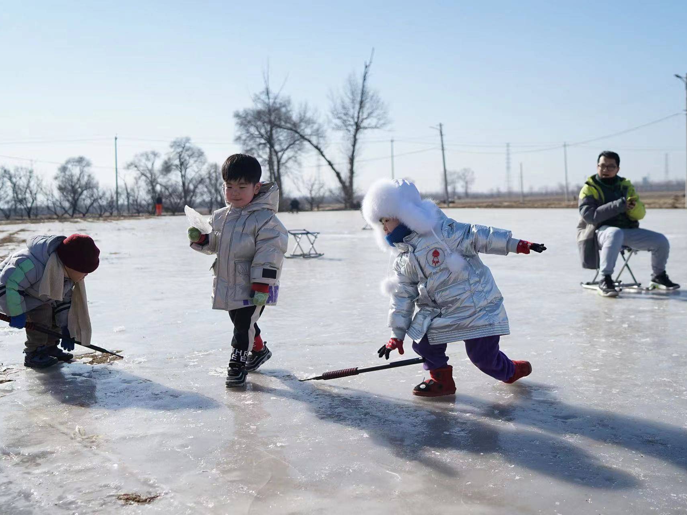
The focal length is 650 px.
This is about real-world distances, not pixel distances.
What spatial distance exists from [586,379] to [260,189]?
7.12 ft

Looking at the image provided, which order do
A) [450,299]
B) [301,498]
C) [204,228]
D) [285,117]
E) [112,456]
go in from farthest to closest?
[285,117] > [204,228] > [450,299] > [112,456] > [301,498]

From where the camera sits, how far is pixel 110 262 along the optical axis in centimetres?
1083

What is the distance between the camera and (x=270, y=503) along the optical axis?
7.22 feet

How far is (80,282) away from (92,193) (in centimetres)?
4596

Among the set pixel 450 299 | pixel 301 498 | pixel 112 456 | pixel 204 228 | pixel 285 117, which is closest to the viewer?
pixel 301 498

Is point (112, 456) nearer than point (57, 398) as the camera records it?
Yes

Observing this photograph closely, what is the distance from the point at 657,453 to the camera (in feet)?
8.48

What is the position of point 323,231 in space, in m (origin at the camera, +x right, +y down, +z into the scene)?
(-0.58, -0.75, 18.87)

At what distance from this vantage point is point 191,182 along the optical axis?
50.9 meters

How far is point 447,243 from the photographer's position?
3309 millimetres

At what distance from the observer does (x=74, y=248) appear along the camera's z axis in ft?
13.1

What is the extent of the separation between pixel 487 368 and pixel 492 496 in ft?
3.98

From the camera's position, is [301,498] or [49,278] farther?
[49,278]

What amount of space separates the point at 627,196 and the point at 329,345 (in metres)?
3.71

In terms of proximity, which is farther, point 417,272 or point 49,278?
point 49,278

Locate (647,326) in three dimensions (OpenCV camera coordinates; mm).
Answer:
(2362, 539, 5025)

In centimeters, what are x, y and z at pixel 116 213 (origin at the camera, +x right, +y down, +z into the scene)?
(-1759, -341, 5054)

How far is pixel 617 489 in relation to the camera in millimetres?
2269

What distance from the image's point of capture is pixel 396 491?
2.28 metres

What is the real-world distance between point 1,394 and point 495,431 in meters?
2.59

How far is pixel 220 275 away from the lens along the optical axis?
3742 millimetres

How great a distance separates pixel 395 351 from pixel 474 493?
2.21 metres
